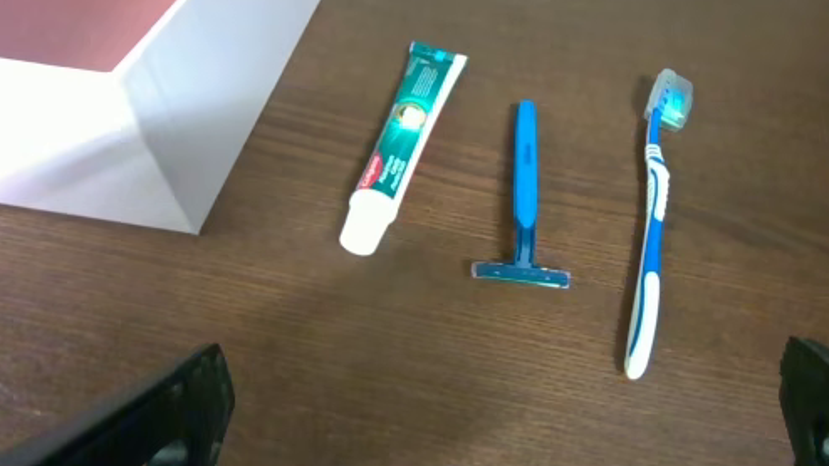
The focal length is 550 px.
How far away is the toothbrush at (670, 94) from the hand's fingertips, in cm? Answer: roughly 26.2cm
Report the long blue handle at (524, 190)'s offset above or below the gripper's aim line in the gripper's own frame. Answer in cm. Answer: down by 4.4cm
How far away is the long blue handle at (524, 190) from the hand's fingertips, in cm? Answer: roughly 16.8cm
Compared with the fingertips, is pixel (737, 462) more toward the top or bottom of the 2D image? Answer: bottom
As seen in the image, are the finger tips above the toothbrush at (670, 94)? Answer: no
